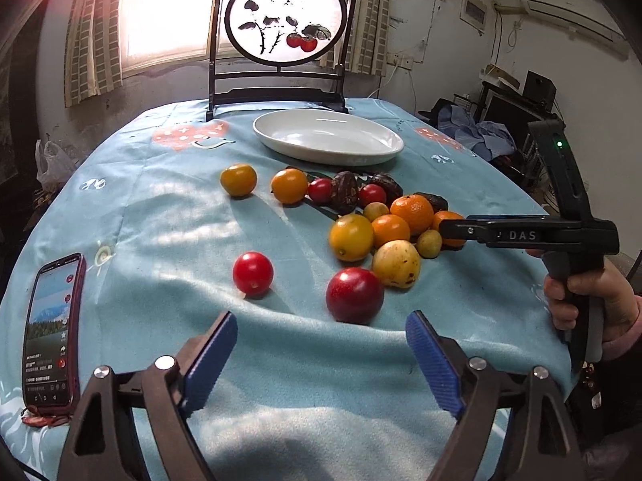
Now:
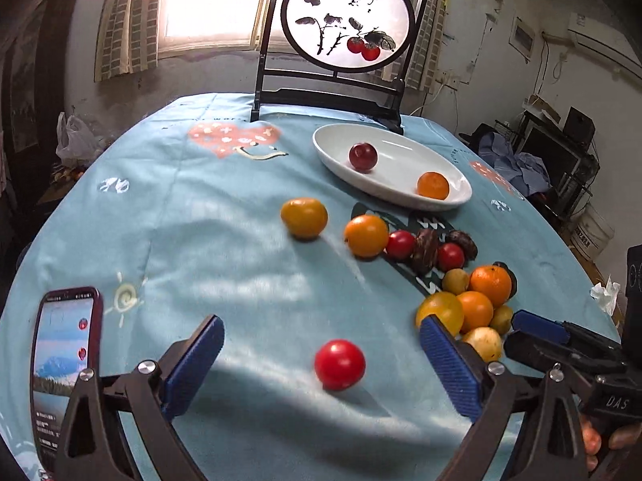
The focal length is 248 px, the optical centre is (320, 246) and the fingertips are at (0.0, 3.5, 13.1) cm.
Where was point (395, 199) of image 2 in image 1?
[325, 159]
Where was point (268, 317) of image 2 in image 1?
[205, 250]
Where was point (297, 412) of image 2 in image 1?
[216, 311]
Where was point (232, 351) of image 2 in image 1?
[176, 275]
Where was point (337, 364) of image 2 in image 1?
[247, 269]
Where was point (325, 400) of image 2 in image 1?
[239, 302]
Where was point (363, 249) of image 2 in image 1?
[286, 196]
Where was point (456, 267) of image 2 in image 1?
[374, 201]
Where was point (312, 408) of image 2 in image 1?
[228, 307]
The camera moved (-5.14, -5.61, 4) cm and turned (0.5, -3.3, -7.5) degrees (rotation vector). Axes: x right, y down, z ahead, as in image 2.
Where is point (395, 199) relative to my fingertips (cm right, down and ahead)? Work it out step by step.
In image 1: (325, 159)
Lens distortion: too large to triangulate
Estimated depth ≈ 26.7 cm
Right of the camera ≈ 8.4 cm
Down from the camera ≈ -5.2 cm
Offset = (right, down, depth) - fingertips = (8.4, -5.2, 26.7) - (0.0, 3.5, 13.1) = (8.4, -8.7, 13.6) cm
Between the fingers? no
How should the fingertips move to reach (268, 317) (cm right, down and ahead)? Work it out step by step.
In image 1: (205, 250)
Lens distortion: small
Corrected for the turn = (205, 250) rotated by (-0.5, 3.3, 7.5) degrees = (222, 238)
Parallax in y = 238 - 317 = -79 px
Pixels from centre = 238 - 246 = -8 px
Depth = (focal length · move down - pixels from centre · move ahead) / parallax = (248 · (-5.61) - (-8) · 4) / (-79) = (-1391.28 - (-32)) / (-79) = -1359.28 / (-79) = 17.2 cm
Right of the camera ≈ -3.8 cm
Down from the camera ≈ 5.2 cm
Offset = (right, down, depth) - fingertips = (-3.8, 5.2, 17.2) - (0.0, 3.5, 13.1) = (-3.8, 1.7, 4.1) cm
Between the fingers? no
